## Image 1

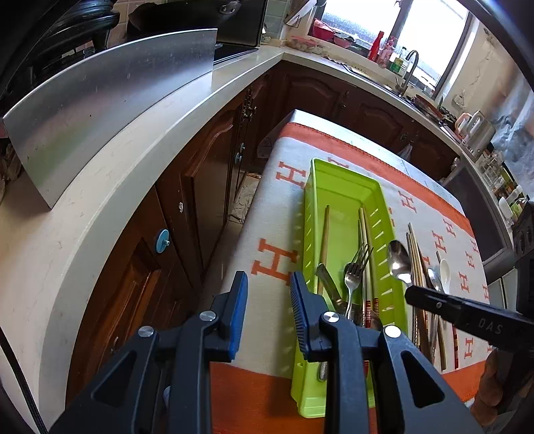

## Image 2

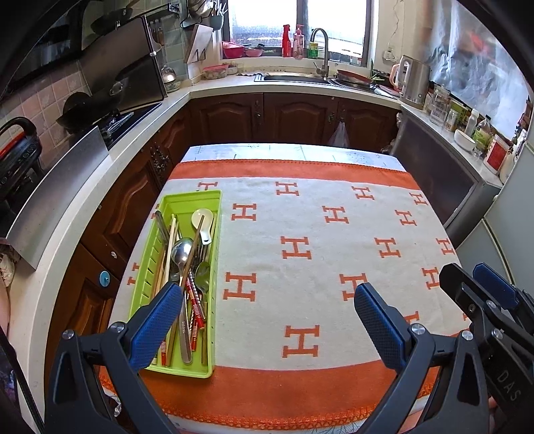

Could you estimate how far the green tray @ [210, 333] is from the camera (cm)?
20.4 cm
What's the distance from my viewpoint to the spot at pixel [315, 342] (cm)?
23.4 cm
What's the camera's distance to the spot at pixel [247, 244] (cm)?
33.8 cm
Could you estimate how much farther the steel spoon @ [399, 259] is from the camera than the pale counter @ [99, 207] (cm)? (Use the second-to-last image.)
7.0 cm
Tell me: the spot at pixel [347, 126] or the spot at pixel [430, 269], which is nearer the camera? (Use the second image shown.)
the spot at pixel [430, 269]
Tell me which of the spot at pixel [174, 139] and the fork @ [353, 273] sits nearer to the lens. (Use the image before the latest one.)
the spot at pixel [174, 139]
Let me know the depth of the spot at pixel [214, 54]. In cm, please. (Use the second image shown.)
94.8 cm
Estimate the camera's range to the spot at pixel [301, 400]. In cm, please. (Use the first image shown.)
11.6 cm
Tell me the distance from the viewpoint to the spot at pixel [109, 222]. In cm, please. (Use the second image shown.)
38.4 cm
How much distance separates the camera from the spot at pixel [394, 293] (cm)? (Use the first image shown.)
19.3 cm
